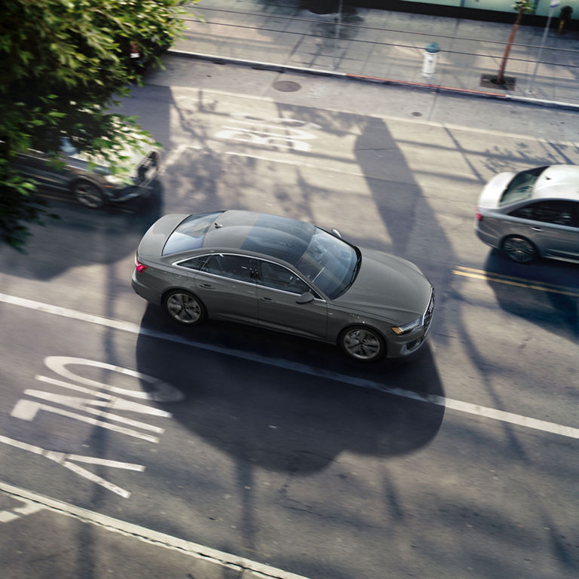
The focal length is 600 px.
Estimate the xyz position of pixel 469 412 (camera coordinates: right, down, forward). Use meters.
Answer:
(2.77, 1.90, 9.30)

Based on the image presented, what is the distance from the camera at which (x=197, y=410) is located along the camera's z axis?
927 cm

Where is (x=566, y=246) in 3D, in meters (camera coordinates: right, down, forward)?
(5.40, -0.83, 11.76)

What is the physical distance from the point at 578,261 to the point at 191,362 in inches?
305

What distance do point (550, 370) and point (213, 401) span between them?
5533mm

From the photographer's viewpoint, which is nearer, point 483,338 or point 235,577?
point 235,577

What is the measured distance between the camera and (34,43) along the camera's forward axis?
7.77 meters

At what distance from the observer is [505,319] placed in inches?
432

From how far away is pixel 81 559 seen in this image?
24.7ft

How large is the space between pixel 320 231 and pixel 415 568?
5.61m

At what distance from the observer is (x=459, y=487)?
27.2 ft

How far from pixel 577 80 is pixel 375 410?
15.7 m

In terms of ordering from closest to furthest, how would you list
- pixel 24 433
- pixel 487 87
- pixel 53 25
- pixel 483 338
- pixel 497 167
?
pixel 53 25 < pixel 24 433 < pixel 483 338 < pixel 497 167 < pixel 487 87

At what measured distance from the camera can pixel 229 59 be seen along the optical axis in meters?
20.5

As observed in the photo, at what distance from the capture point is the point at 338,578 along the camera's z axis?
24.0 ft

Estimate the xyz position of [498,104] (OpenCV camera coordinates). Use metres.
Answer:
(6.40, -5.66, 18.45)

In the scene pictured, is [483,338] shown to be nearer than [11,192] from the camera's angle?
No

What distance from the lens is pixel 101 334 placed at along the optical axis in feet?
34.6

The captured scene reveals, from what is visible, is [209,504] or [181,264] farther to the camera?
[181,264]

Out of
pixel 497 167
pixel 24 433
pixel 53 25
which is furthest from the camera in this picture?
pixel 497 167

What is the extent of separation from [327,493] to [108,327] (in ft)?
16.2

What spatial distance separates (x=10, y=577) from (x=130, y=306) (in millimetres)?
4964

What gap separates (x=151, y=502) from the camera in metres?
8.09
